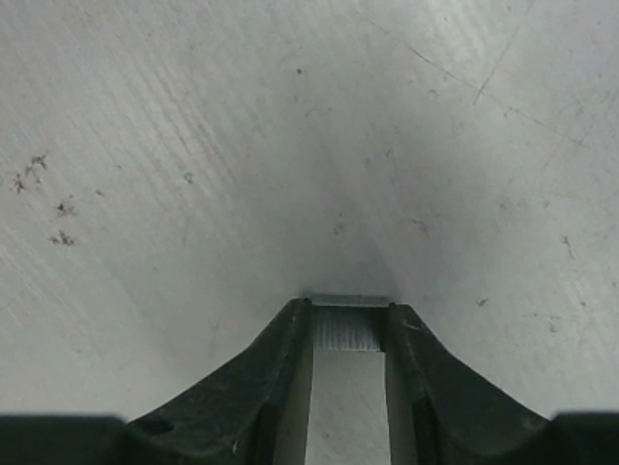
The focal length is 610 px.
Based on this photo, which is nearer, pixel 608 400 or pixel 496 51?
pixel 496 51

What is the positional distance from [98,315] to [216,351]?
0.03 m

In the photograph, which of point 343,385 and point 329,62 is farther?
point 343,385

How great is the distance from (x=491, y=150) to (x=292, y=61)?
0.159 feet

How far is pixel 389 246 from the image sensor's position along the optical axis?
0.473ft

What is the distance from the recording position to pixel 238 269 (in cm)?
14.9

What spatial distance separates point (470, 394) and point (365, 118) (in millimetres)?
70

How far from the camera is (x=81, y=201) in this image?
14.6 cm

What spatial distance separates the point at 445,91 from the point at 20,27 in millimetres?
92

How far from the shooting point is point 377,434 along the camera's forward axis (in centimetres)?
16.1

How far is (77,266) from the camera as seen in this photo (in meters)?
0.15

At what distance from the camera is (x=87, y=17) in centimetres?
13.3

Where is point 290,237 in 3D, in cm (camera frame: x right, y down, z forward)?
(-0.4, 0.1, 14.5)

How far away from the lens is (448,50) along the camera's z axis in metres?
0.13

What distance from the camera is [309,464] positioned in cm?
16.5

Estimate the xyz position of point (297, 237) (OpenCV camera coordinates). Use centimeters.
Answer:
(-0.3, 0.1, 14.5)

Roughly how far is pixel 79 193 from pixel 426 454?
0.336ft

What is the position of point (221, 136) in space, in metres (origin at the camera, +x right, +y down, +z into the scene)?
(-0.019, -0.021, 0.139)

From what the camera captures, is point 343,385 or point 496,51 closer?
point 496,51

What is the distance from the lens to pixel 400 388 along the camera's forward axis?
12.1cm
